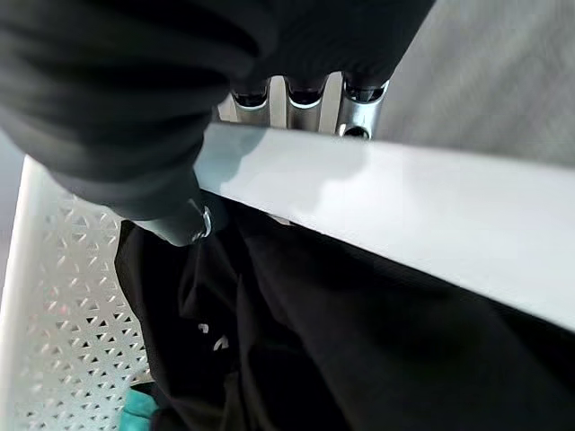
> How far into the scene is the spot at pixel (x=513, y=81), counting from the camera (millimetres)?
approx. 492 mm
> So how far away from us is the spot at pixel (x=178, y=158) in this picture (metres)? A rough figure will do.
approx. 0.07 m
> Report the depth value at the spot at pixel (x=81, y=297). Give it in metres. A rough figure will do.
approx. 0.17 m
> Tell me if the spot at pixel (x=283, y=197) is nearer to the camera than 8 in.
yep
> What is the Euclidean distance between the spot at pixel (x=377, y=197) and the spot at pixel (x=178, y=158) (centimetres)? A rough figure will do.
approx. 5 cm
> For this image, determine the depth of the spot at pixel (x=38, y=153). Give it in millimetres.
approx. 59 mm
